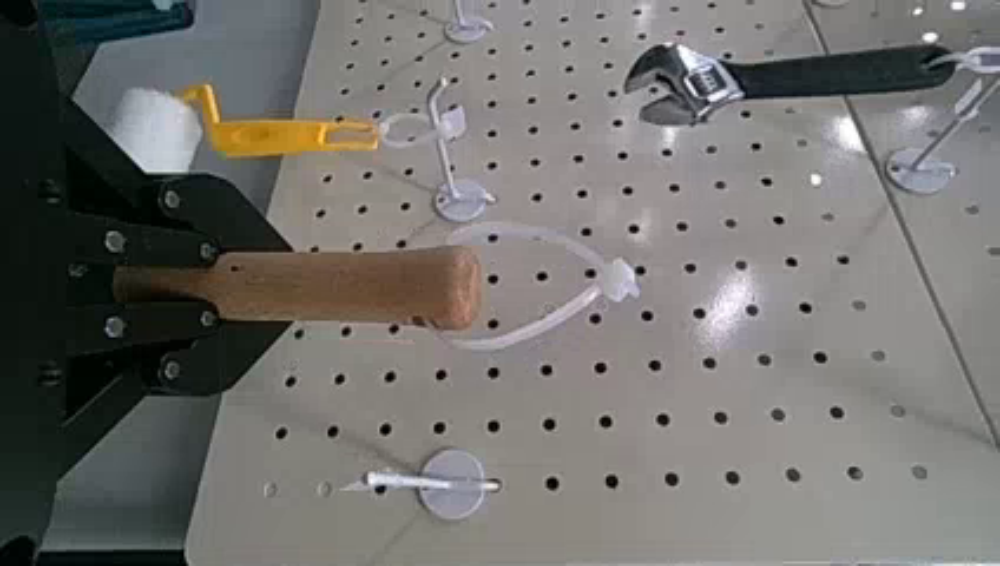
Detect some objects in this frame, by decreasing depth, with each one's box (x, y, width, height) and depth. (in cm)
white pegboard hook: [446, 0, 47, 45]; 41.2 cm
white pegboard hook: [427, 78, 68, 144]; 33.0 cm
white pegboard hook: [884, 75, 116, 118]; 30.9 cm
white pegboard hook: [342, 448, 160, 73]; 24.9 cm

